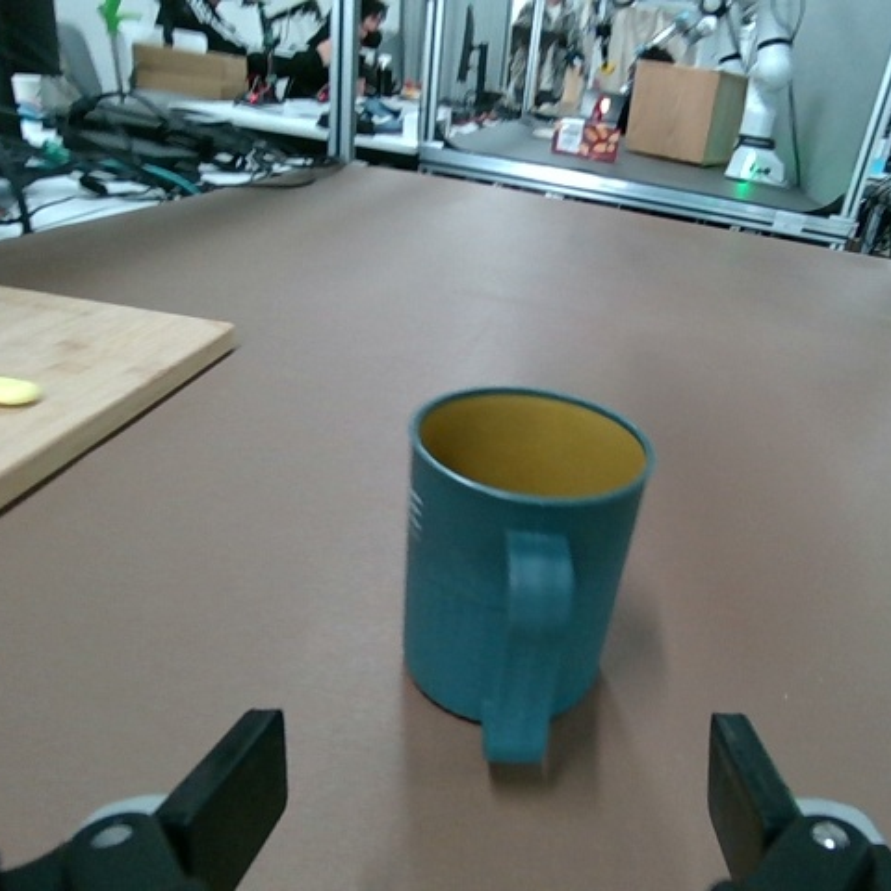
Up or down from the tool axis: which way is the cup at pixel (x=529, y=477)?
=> Up.
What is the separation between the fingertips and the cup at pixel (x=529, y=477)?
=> About 12.3 cm.
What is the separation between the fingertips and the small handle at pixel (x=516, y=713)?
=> About 4.5 cm.
